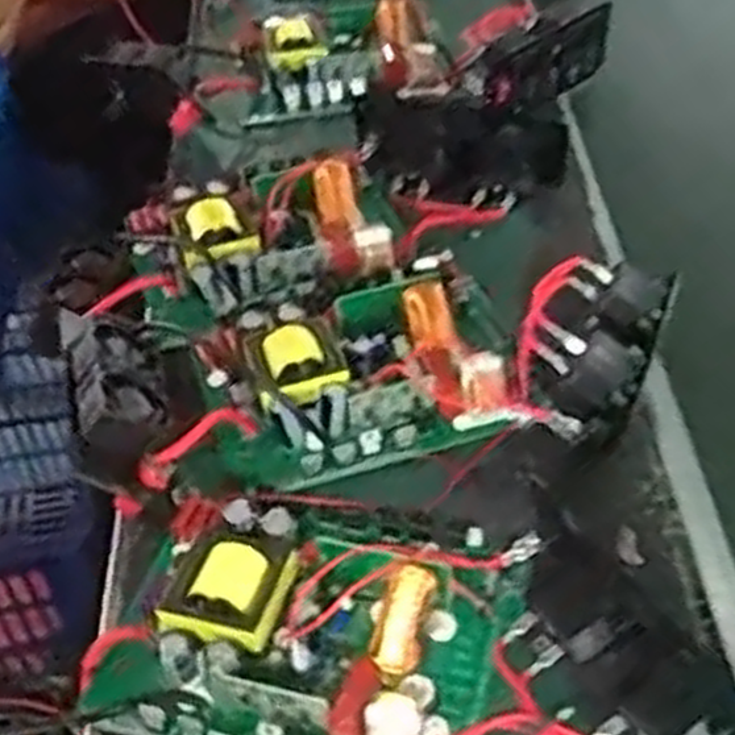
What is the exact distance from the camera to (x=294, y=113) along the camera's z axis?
2.593ft

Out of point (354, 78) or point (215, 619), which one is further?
point (354, 78)

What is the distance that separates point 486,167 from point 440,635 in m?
0.36

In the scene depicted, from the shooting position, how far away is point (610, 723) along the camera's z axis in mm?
402

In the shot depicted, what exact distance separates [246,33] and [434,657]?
0.56 meters

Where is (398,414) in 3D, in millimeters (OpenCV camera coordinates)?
(16, 24, 531)

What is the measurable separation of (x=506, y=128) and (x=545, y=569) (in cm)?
35.0

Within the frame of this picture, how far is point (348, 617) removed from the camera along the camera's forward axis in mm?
449

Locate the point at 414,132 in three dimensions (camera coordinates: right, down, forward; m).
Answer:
(0.033, -0.163, 0.735)

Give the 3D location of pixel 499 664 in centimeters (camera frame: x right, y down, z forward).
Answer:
(5.6, 12.6, 43.1)

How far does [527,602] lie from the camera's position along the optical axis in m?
0.45

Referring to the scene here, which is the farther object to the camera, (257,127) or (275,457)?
(257,127)

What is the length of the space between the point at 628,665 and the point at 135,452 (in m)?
0.25

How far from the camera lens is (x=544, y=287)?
53.6 centimetres

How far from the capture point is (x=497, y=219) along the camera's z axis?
2.248 ft

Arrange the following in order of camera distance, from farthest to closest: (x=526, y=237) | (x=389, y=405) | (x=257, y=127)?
(x=257, y=127) → (x=526, y=237) → (x=389, y=405)

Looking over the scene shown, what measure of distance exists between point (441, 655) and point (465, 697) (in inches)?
0.95

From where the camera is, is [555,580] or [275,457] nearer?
[555,580]

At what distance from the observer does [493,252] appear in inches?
27.47

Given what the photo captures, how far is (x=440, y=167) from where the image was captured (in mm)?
722

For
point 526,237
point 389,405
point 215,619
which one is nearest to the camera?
point 215,619

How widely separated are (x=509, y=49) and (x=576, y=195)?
113mm

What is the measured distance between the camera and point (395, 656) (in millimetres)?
410
